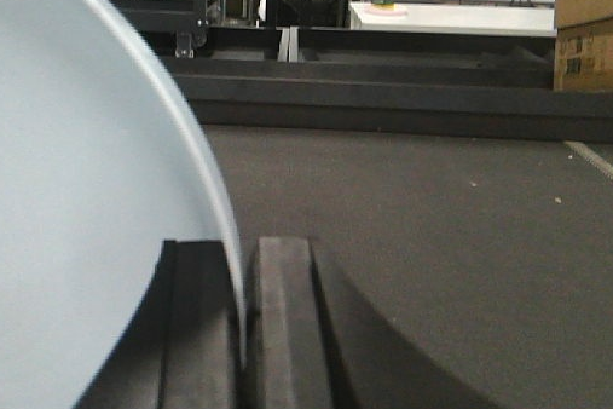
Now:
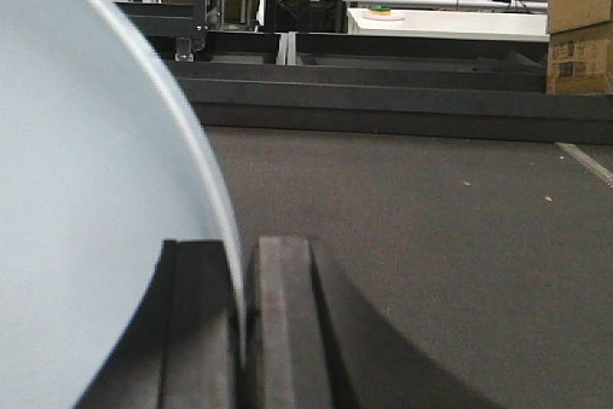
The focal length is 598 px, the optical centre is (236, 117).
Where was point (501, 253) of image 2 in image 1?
[509, 258]
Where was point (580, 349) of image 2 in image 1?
[594, 360]
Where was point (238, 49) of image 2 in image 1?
[239, 44]
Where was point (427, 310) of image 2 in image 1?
[434, 318]
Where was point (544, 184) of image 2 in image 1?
[553, 185]
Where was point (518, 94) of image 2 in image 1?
[525, 92]
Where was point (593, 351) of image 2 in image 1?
[607, 362]
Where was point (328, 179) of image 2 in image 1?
[331, 180]
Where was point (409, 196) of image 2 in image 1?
[414, 197]
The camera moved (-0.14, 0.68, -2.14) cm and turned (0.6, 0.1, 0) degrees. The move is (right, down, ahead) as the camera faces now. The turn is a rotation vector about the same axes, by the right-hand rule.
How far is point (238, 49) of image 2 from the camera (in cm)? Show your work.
Match in image 1: (239, 44)
Lens distortion: small
Corrected for the turn = (239, 44) rotated by (-0.6, -0.1, 0) degrees = (238, 50)
Shift in y = 50 − 49 = 1 px, too small to triangulate
Depth ≈ 195.3 cm
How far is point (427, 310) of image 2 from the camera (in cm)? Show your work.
Match in image 1: (434, 318)
Lens distortion: small
Corrected for the turn = (434, 318) rotated by (-0.6, -0.1, 0) degrees = (434, 325)
Shift in y = 325 − 310 = 15 px
Pixels from centre = 325 − 117 = 208 px
Depth = (focal length × move down − pixels from centre × move ahead) / shift = (598 × 0.68 − 208 × (-2.14)) / 15 = (406.64 − (-445.12)) / 15 = 851.76 / 15 = 56.8 cm
